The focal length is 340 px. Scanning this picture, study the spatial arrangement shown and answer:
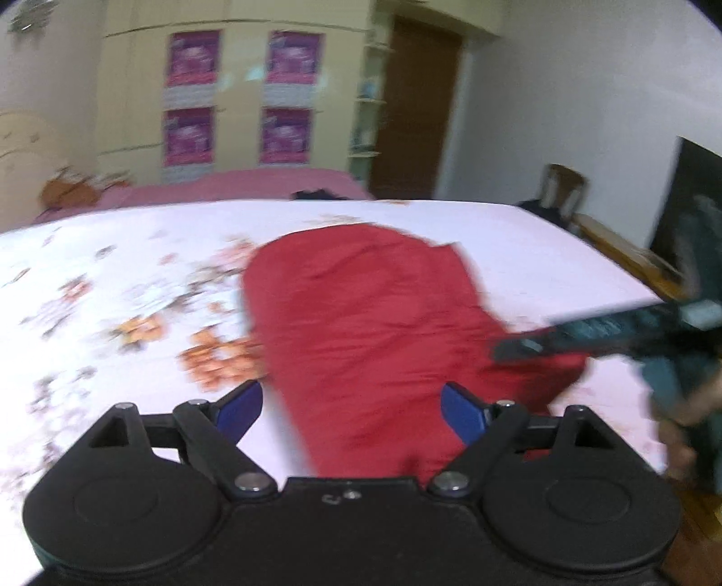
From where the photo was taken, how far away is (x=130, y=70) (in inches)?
57.32

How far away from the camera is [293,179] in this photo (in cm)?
180.2

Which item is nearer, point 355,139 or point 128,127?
point 128,127

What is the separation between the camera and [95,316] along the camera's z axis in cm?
32.5

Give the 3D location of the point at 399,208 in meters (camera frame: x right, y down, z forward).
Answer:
(0.101, -0.240, 0.774)

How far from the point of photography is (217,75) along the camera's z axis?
1.757 m

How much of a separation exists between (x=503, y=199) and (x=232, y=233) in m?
2.716

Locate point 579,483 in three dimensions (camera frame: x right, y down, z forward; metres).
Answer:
(0.046, 0.036, 0.053)

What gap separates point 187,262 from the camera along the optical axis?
0.451 metres

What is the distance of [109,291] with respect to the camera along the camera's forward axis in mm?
369

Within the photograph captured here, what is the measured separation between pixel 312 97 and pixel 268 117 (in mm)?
346

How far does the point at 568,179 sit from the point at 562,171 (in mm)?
81

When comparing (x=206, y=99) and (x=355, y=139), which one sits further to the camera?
(x=355, y=139)

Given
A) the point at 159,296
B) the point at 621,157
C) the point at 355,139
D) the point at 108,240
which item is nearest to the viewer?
the point at 159,296

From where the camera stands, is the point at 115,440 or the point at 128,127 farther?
the point at 128,127

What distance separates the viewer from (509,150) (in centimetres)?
246.6

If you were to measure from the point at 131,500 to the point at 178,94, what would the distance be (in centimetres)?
251.8

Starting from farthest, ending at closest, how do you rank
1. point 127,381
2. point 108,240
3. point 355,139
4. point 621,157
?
1. point 355,139
2. point 621,157
3. point 108,240
4. point 127,381

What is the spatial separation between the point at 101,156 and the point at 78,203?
83.4cm

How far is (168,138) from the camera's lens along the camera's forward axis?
1874mm

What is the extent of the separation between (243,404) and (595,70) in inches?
106.59

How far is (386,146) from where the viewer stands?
2929 mm

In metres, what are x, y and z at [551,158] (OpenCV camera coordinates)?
(1.462, -1.137, 2.075)
